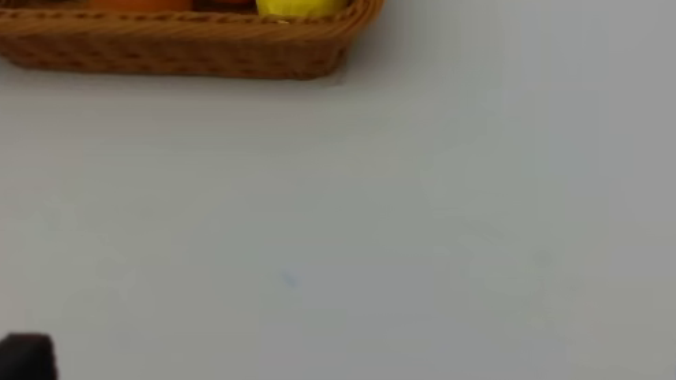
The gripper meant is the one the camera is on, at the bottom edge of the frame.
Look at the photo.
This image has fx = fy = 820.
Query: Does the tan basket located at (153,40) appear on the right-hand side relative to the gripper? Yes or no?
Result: No
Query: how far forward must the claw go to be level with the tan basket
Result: 0.398 m
